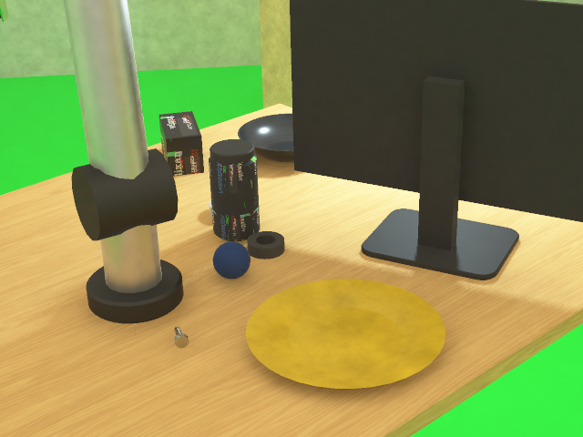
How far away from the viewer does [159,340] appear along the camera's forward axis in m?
1.361

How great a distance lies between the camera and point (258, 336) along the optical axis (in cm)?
133.8

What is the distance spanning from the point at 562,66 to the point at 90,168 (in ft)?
2.172

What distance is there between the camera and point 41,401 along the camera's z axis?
4.085 feet

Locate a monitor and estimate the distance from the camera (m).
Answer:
(443, 116), 1.458 m

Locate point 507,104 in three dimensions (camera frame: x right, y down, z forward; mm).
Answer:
(312, -165, 1432)

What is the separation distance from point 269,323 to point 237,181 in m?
0.284

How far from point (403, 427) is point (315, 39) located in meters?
0.634

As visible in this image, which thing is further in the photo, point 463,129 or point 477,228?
point 477,228

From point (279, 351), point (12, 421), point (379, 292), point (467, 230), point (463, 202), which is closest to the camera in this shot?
point (12, 421)

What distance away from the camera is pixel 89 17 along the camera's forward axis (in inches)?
49.38

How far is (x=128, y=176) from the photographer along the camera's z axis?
1.336m

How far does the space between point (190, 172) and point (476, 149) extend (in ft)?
1.963

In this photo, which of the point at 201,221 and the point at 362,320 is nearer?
the point at 362,320

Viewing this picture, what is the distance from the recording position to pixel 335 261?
5.074 feet

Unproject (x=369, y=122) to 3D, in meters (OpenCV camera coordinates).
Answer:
(0.121, -0.150, 1.548)

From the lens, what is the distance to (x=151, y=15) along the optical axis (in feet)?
15.324

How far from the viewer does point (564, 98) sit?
139.1 cm
